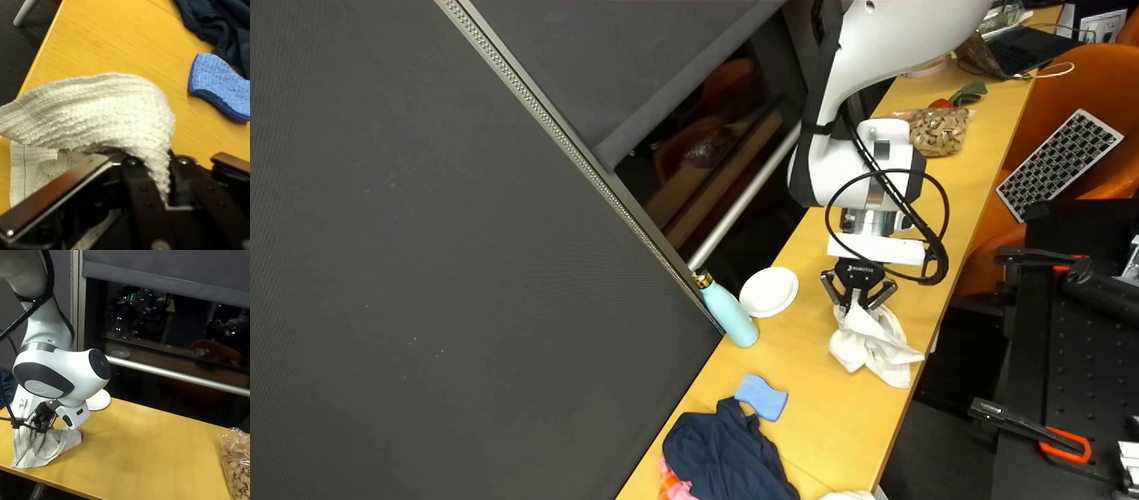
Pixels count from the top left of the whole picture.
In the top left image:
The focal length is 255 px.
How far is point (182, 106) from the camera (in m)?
0.354
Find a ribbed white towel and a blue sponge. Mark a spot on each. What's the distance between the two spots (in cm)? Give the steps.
Ribbed white towel: pixel (101, 111), depth: about 15.2 cm
Blue sponge: pixel (224, 87), depth: about 35.4 cm
Difference across the image: about 17.6 cm
Depth difference = 35.4 - 15.2 = 20.2 cm
Distance = sqrt(difference across the image^2 + depth difference^2) = sqrt(17.6^2 + 20.2^2) = 26.8 cm
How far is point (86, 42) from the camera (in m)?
0.324
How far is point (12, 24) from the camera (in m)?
1.036
